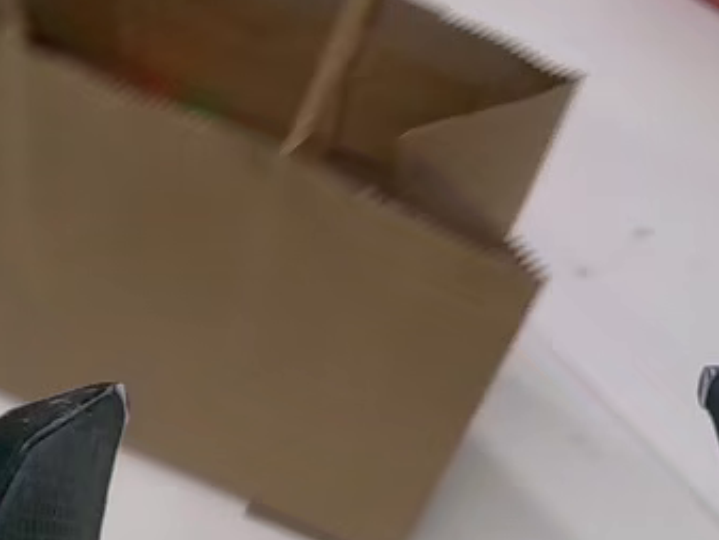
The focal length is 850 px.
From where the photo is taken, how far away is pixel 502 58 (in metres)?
0.232

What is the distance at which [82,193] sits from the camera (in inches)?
8.33

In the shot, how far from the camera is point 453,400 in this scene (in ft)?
0.702

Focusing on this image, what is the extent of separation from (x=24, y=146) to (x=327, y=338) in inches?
3.54

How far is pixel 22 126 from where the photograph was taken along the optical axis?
0.205m

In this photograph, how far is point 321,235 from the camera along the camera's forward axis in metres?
0.195

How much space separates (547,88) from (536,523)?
0.151m

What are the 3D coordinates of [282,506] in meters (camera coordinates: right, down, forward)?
(-0.025, 0.077, 0.267)

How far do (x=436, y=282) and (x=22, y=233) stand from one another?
11.7 cm

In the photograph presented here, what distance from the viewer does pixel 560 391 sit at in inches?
13.03

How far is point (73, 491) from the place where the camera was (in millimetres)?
84

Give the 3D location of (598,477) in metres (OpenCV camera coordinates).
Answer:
(0.088, 0.076, 0.306)

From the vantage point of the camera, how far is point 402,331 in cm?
20.5

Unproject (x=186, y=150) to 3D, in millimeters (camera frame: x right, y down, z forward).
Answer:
(-40, -27, 192)

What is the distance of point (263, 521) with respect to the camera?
0.897ft
